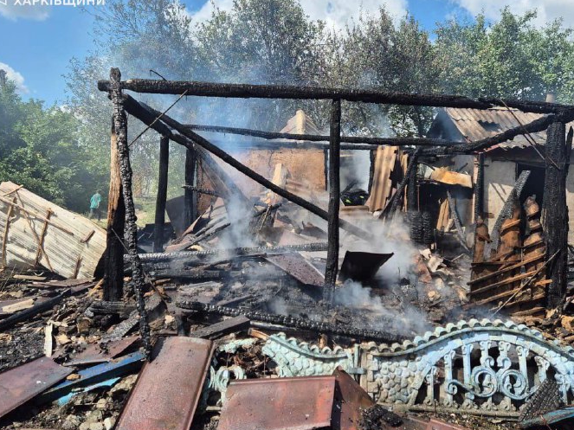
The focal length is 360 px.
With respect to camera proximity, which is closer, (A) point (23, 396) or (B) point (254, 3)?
(A) point (23, 396)

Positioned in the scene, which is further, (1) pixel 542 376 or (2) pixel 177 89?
(2) pixel 177 89

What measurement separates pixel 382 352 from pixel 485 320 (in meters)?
1.10

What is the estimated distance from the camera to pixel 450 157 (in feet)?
49.8

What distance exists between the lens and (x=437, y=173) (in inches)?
519

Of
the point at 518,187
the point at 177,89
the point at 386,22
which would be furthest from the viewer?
the point at 386,22

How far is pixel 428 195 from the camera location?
13862 millimetres

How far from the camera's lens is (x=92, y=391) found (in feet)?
12.7

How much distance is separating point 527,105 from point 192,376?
220 inches

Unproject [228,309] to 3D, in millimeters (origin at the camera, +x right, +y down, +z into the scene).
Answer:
(-823, 1306, 5065)

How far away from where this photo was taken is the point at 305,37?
80.0 feet

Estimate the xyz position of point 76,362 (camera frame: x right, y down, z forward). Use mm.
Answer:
(-2392, 1676, 4123)

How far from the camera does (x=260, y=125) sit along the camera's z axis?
25441 millimetres

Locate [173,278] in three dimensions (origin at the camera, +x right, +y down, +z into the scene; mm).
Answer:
(-2019, 1115, 6428)

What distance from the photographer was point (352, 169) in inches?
709

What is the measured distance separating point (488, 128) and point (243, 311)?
14.5 meters

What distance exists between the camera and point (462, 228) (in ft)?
37.5

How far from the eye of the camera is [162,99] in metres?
24.3

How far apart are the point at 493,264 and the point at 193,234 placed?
6.52m

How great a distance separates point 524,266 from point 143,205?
23774 mm

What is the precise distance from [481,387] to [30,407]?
448cm

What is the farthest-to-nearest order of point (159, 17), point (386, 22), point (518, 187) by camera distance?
point (159, 17) → point (386, 22) → point (518, 187)

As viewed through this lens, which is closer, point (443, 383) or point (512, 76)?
point (443, 383)
